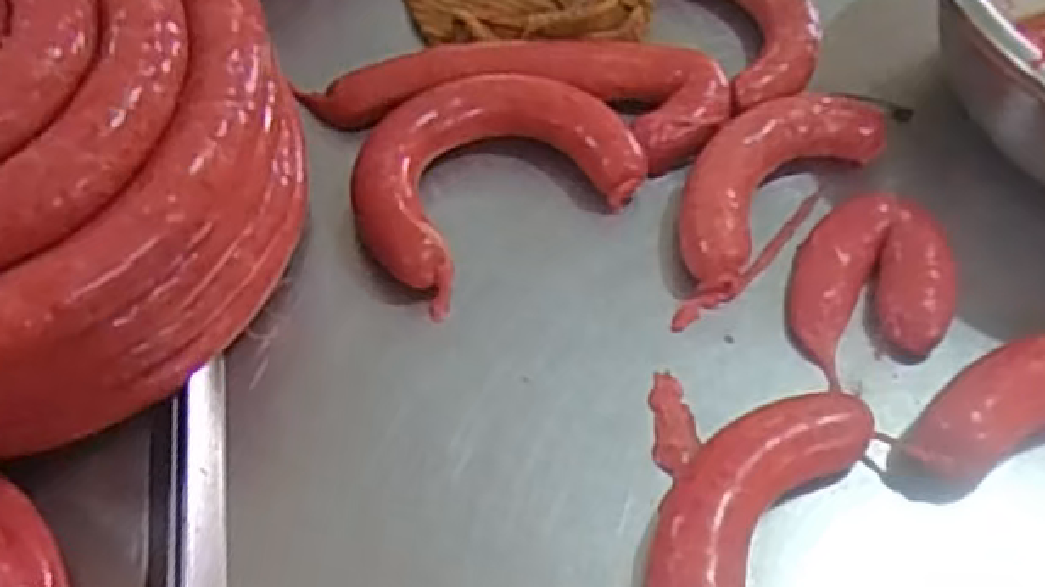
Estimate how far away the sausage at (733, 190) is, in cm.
63.2
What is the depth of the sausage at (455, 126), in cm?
62.8
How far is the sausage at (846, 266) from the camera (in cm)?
59.5
